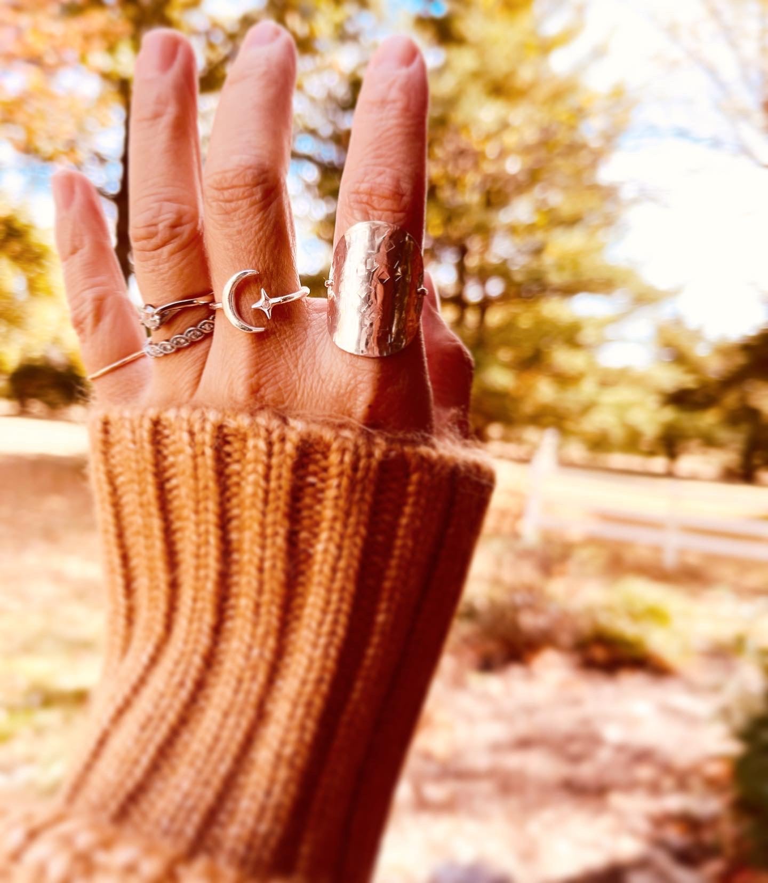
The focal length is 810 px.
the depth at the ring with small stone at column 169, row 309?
~17.0 cm
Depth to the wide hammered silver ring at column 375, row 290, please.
~15.3 cm
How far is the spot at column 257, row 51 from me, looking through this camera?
~15.9 cm
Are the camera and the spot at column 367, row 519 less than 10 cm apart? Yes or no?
No
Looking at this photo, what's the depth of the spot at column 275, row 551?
~16.2 cm
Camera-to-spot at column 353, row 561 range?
~16.2 cm
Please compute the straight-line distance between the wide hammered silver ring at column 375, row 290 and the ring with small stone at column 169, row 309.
~4.7 cm
